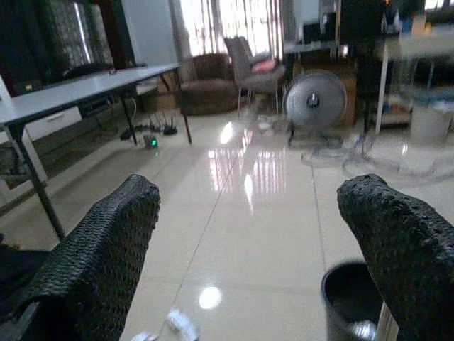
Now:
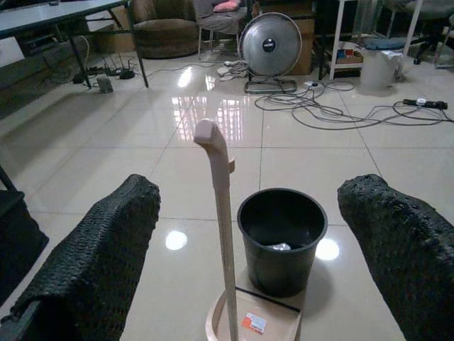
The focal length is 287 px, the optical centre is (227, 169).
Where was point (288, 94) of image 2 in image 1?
[334, 149]
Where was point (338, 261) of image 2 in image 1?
out of view
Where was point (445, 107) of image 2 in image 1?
out of view
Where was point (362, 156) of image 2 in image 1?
hidden
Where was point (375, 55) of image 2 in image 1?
[426, 108]
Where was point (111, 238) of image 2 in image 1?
on the gripper
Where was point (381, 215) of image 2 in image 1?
on the gripper
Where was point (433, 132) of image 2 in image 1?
out of view
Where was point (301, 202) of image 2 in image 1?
hidden
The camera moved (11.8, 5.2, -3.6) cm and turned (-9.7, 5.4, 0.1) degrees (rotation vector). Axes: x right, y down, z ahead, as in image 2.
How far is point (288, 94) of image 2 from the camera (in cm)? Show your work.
Same point in image 1: (334, 149)
Lens distortion: small
Without the rotation = (334, 149) rotated by (9.7, -5.4, -0.1) degrees = (306, 100)
Shift in x = 306 - 288 = 18 px
Pixels from centre = 306 - 227 = 79 px
Depth = (focal length * move right - pixels from centre * move ahead) / shift = (287 * 11.8 - 79 * (-3.6)) / 18 = (3386.6 - (-284.4)) / 18 = 3671 / 18 = 203.9 cm
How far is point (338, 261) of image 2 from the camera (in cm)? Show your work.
Same point in image 1: out of view, so can't triangulate
Depth by eye ~ 93.2 cm
